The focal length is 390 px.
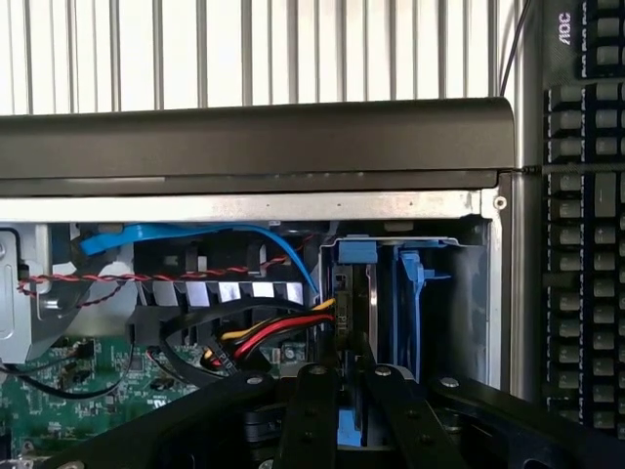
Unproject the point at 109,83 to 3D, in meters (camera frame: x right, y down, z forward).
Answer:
(-0.182, -0.140, 0.343)

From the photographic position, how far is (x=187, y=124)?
0.157 meters

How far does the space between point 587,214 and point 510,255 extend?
0.176 m

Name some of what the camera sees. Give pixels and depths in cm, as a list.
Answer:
- blue-railed silver-grey disk [356,292]: 17.2 cm

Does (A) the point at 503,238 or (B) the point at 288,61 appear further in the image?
(B) the point at 288,61

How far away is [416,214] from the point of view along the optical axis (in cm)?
14.9

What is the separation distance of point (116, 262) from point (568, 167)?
32.1cm

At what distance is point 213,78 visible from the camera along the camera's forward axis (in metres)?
0.335

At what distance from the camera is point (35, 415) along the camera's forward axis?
337mm

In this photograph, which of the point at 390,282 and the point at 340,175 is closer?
the point at 340,175

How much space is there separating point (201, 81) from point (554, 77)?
0.929ft

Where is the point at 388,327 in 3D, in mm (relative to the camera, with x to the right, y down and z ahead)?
(41, 48, 207)

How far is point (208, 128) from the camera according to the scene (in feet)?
0.509

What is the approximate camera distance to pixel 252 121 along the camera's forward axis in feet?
0.506

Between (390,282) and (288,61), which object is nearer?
(390,282)

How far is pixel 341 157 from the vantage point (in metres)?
0.150

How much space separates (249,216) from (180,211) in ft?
0.097

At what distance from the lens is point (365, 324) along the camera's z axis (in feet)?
0.568
